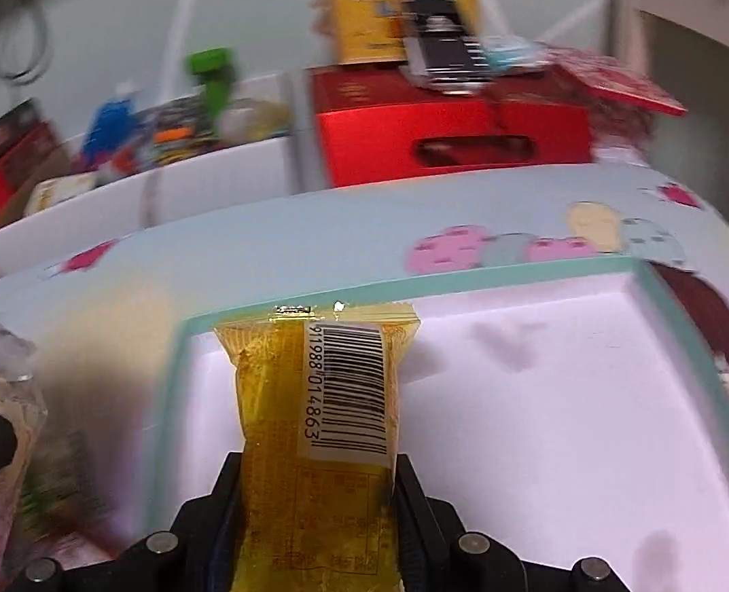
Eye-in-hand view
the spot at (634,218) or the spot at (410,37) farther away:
The spot at (410,37)
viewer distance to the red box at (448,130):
43.0 cm
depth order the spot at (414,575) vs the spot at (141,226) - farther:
The spot at (141,226)
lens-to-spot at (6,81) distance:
46.8 cm
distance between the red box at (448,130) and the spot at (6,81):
74.5 cm
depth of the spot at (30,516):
14.3 cm
